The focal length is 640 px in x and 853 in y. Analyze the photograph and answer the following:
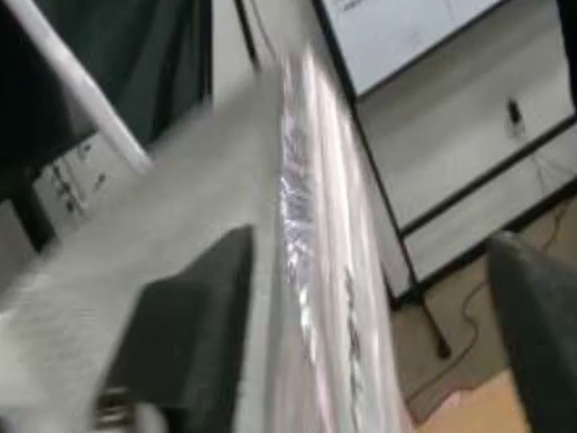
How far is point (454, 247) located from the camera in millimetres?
2854

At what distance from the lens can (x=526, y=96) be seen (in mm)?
2759

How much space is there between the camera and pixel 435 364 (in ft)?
7.845

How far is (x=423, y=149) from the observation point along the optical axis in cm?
278.8

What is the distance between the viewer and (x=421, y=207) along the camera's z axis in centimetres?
283.0

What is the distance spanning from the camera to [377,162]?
2774 millimetres

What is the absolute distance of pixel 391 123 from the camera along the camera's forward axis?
2.758 m

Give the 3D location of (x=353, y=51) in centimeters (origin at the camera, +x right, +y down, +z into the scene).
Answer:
(24.9, -46.3, 242.2)

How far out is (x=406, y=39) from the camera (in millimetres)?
2420

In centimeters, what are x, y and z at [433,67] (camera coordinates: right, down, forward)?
(62.1, -47.4, 271.8)

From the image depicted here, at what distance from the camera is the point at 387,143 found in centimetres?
277.2

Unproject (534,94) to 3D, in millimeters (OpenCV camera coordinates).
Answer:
(1076, -397, 2758)
